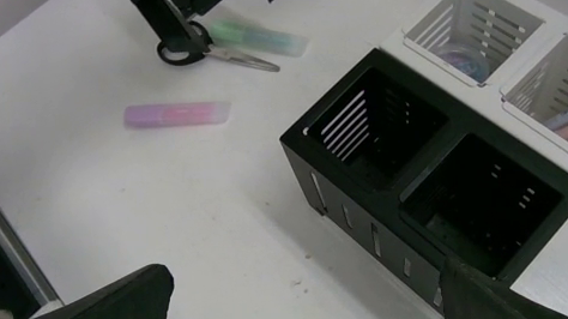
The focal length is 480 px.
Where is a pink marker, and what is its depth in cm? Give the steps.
Position in the image: (211, 112)
Edges: (124, 117), (229, 112)
Apparent size = √((229 - 124)² + (117 - 112)²) = 105 px
Actual size ≈ 11.8 cm
Distance = focal length · actual size / apparent size = 480 · 11.8 / 105 = 53.9 cm
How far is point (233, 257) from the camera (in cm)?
45.9
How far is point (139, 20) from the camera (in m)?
0.600
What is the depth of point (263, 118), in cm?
51.5
